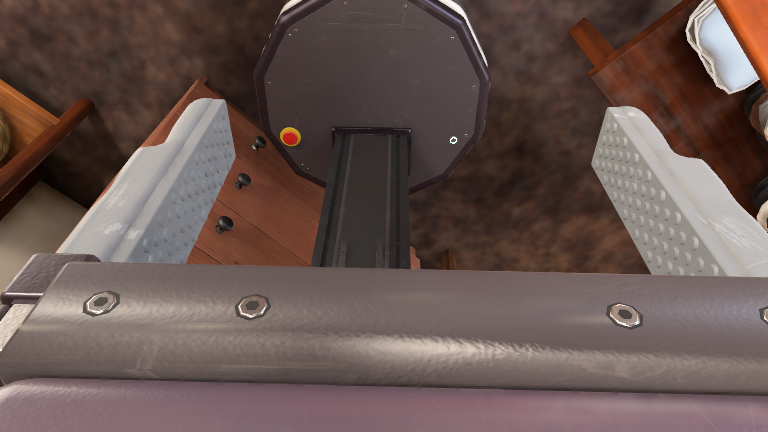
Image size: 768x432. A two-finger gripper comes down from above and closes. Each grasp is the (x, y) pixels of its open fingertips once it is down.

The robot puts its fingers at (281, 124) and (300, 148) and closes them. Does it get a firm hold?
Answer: Yes

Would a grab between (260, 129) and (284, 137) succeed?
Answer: No

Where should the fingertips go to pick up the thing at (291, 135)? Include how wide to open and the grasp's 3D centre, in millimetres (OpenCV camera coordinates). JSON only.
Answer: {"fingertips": [[278, 132], [302, 141]], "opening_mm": 57, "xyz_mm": [-214, -181, 1218]}

